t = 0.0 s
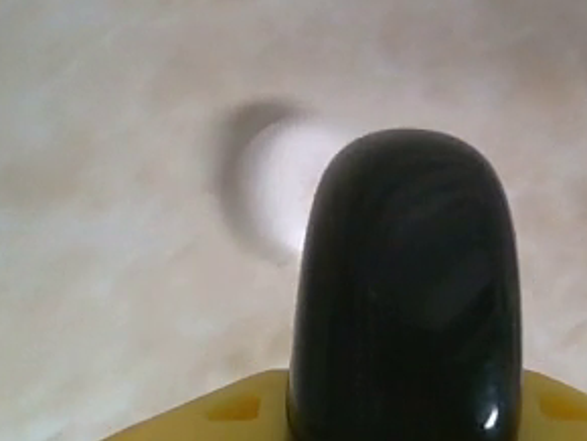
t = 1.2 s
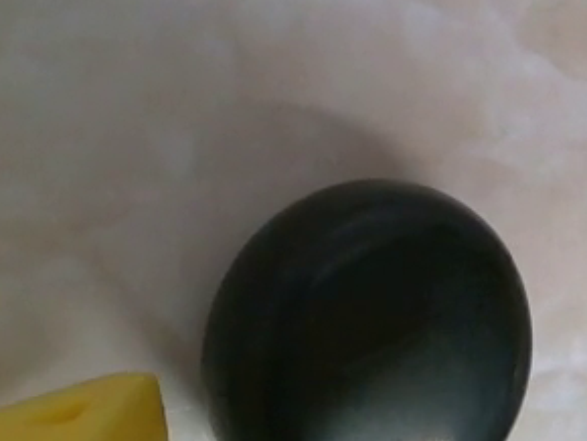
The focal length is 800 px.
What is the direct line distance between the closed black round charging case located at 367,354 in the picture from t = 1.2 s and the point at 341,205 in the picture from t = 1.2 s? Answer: 0.020 metres
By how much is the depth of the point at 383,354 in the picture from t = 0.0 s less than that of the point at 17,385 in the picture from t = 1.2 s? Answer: 0.047 metres
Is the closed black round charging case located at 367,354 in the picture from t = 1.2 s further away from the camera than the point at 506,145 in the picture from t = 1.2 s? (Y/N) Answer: N
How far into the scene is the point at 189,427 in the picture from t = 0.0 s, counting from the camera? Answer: 0.076 metres
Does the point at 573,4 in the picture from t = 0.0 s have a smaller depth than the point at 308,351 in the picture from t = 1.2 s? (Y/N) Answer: N
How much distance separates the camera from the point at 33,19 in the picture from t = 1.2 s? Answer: 0.105 metres
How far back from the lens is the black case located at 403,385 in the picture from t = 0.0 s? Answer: 0.062 metres
